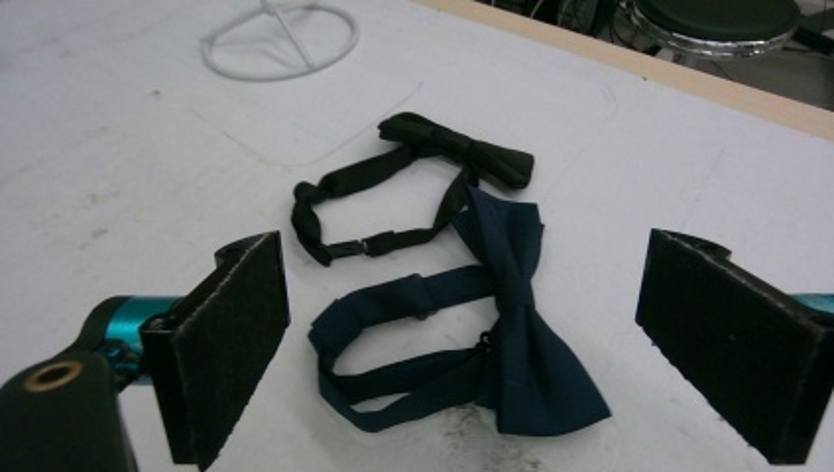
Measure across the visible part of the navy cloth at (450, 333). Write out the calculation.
Actual span ~ 9.6 cm
Endpoints: (319, 381), (533, 304)
Apparent span = sqrt((533 - 319)**2 + (381 - 304)**2) = 227 px
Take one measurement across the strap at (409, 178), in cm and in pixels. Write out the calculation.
Actual span ~ 11.8 cm
Endpoints: (299, 240), (476, 141)
Apparent span = sqrt((476 - 299)**2 + (240 - 141)**2) = 203 px
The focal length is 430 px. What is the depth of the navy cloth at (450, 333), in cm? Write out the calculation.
Distance = focal length * actual span / apparent span = 430 * 9.6 / 227 = 18.2 cm
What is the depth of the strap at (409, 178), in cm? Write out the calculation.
Distance = focal length * actual span / apparent span = 430 * 11.8 / 203 = 25.0 cm
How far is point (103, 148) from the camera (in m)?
0.29
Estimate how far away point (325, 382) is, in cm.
17.3
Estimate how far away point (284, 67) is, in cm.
35.5
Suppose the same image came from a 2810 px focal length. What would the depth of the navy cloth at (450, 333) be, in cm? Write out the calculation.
Distance = focal length * actual span / apparent span = 2810 * 9.6 / 227 = 118.8 cm
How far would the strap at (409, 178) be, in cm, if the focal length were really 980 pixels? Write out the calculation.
Distance = focal length * actual span / apparent span = 980 * 11.8 / 203 = 57.0 cm
